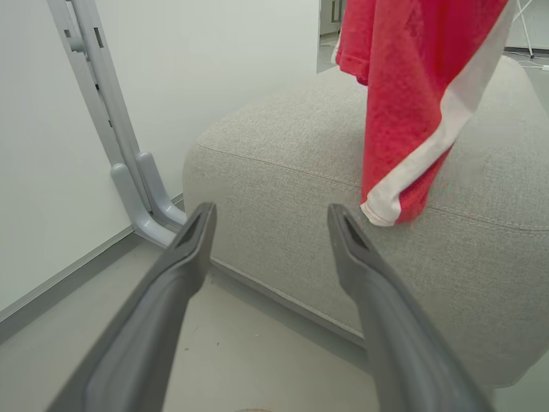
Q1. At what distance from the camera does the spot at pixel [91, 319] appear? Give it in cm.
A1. 55.3

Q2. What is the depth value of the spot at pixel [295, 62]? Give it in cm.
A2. 110.8

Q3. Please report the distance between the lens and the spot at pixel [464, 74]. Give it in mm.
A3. 241

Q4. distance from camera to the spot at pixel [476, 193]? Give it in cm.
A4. 28.7

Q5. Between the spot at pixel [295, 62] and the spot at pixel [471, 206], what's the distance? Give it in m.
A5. 1.011

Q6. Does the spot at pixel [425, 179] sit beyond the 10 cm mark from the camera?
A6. yes

